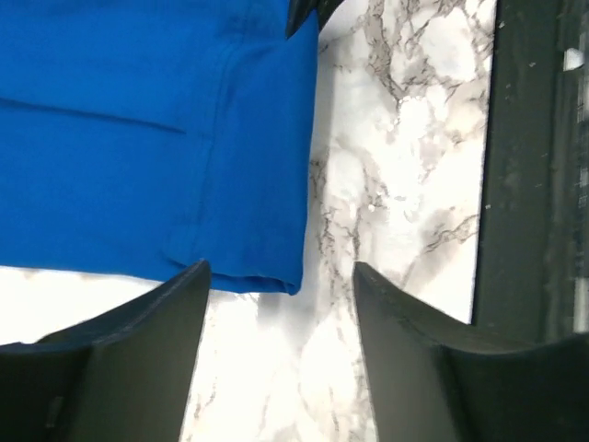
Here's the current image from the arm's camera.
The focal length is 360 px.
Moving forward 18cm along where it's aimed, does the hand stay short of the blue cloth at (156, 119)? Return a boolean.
False
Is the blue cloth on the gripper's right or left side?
Left.
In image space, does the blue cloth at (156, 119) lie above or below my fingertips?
Above.
